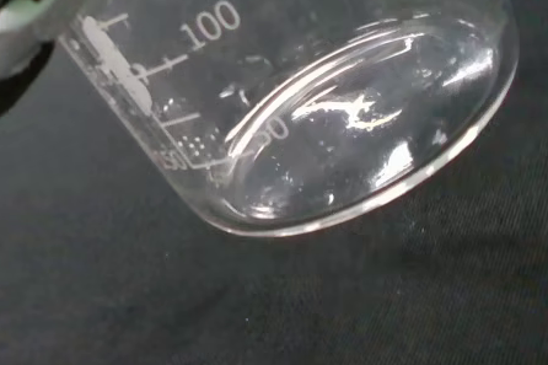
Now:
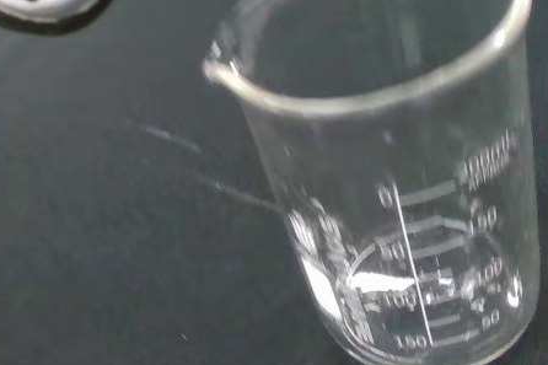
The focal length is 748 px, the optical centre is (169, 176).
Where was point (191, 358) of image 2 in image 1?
[168, 284]
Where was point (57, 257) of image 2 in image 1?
[54, 199]
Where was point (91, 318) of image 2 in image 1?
[72, 256]
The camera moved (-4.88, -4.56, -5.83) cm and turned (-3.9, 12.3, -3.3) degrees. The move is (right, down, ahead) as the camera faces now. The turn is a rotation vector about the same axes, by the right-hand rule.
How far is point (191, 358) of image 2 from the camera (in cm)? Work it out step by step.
Same point in image 1: (168, 284)
Lens distortion: small
Without the rotation = (168, 284) rotated by (3.9, -12.3, 3.3) degrees = (1, 229)
Shift in x = 1 - 191 = -190 px
Pixels from centre = 1 - 169 = -168 px
Depth = (focal length * move right - pixels from centre * move ahead) / shift = (748 * (-4.88) - (-168) * (-5.83)) / (-190) = (-3650.24 - 979.44) / (-190) = -4629.68 / (-190) = 24.4 cm
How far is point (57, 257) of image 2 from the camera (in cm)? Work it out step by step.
Same point in image 1: (54, 199)
Lens distortion: small
Without the rotation = (54, 199) rotated by (3.9, -12.3, 3.3) degrees = (-119, 136)
Shift in x = -119 - 57 = -176 px
Pixels from centre = -119 - 169 = -288 px
Depth = (focal length * move right - pixels from centre * move ahead) / shift = (748 * (-4.88) - (-288) * (-5.83)) / (-176) = (-3650.24 - 1679.04) / (-176) = -5329.28 / (-176) = 30.3 cm
